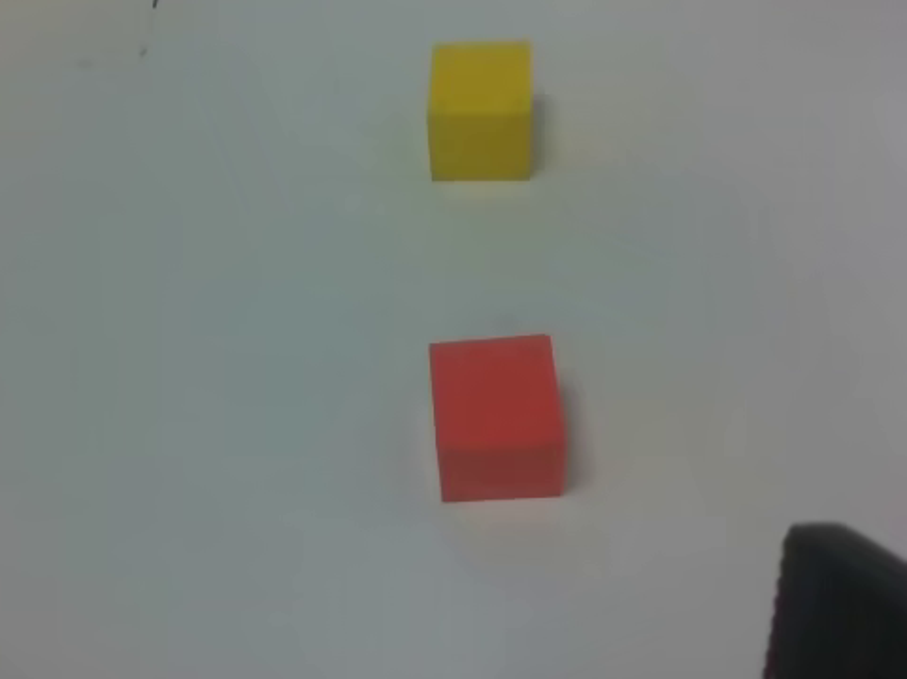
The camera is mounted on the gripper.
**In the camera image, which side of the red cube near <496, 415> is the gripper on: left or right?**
left

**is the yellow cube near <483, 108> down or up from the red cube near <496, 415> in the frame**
up

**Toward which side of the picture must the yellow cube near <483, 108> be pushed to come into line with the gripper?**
left

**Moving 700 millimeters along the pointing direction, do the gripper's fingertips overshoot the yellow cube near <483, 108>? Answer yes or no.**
yes

